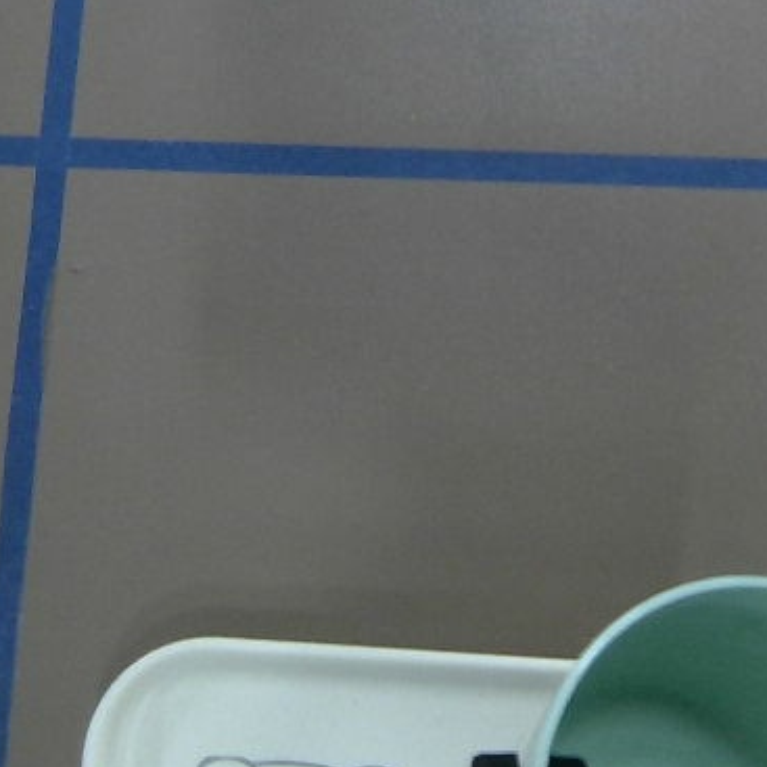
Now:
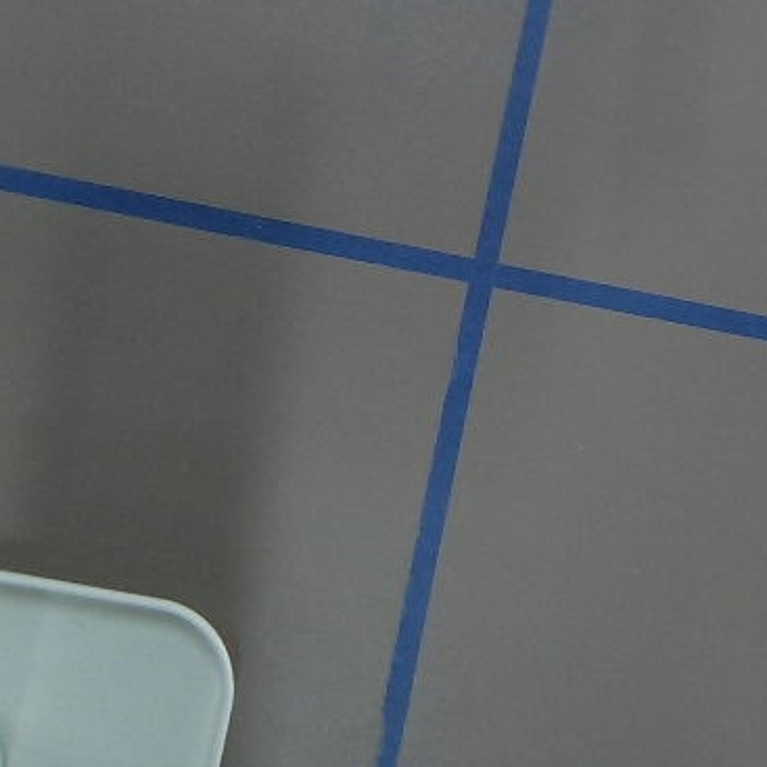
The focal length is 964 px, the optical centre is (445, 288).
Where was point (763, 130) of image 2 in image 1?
out of view
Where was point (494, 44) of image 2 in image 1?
out of view
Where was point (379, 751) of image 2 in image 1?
out of view
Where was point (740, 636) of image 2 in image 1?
out of view
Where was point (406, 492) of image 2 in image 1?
out of view
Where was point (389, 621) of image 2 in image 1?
out of view
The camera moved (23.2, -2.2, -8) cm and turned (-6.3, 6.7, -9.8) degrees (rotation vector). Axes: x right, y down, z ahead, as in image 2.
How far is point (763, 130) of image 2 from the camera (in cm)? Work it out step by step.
Match in image 1: out of view, so can't triangulate
Depth by eye ≈ 41.0 cm
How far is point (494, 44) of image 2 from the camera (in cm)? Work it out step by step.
Match in image 1: out of view, so can't triangulate
Depth by eye ≈ 40.2 cm
